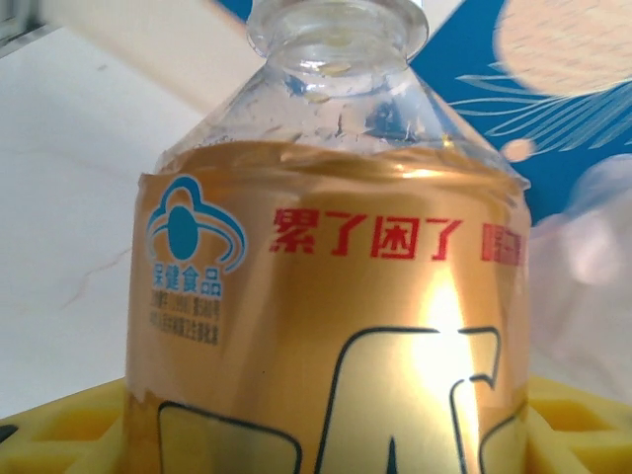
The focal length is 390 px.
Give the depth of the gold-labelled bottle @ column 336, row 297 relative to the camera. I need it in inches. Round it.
About 2in
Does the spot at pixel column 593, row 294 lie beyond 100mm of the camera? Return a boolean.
True
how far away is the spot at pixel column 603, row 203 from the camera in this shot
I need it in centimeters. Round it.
About 25cm
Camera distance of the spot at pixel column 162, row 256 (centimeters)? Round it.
About 6cm
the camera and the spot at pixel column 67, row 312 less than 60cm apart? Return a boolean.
True
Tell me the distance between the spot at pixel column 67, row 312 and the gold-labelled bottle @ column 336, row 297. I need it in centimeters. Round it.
About 31cm
